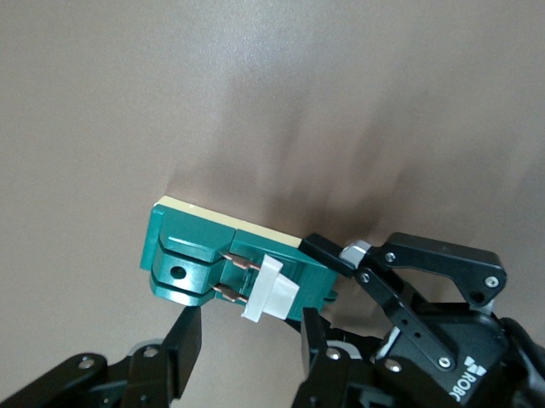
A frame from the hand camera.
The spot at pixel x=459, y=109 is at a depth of 19.2 centimetres.
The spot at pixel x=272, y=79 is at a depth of 19.1 centimetres.
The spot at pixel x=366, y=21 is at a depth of 18.0 centimetres.
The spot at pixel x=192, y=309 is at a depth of 15.0 centimetres.
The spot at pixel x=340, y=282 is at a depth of 23.1 centimetres.
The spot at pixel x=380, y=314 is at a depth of 23.8 centimetres.
